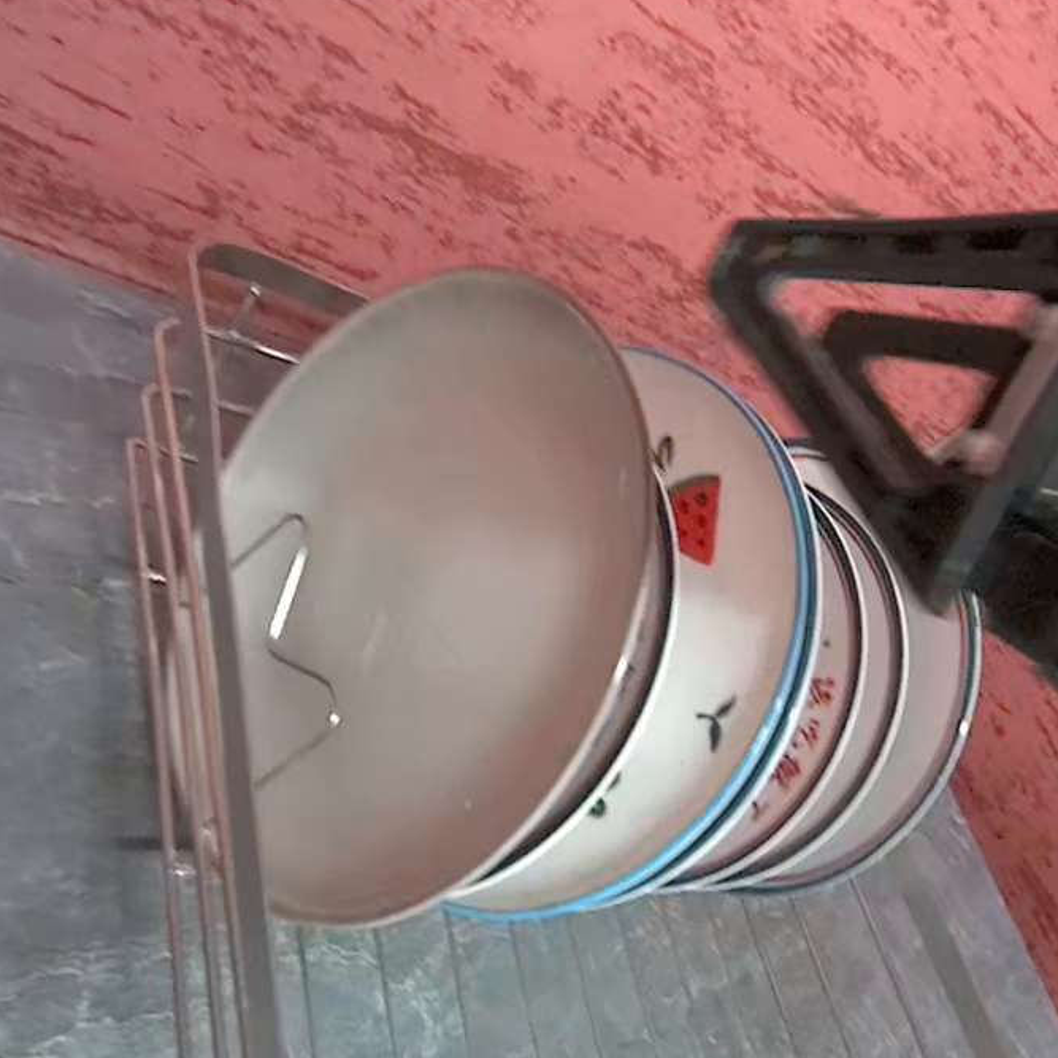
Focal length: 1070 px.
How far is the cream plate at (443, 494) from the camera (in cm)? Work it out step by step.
Actual span ≈ 19.4 cm
Edges: (419, 285), (478, 874)
Apparent span = √((478 − 419)² + (874 − 285)²) = 592 px
Depth = focal length × actual span / apparent span = 1070 × 19.4 / 592 = 35.1 cm
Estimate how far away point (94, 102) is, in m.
0.47
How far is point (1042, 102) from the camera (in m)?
0.65
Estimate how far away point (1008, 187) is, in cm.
69.9
